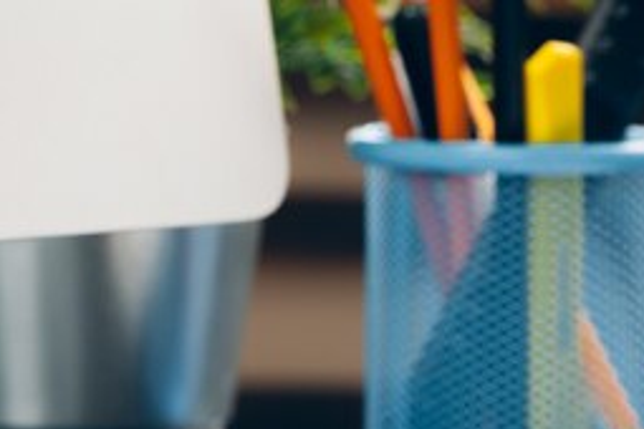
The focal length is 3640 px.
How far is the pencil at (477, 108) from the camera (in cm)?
103.3
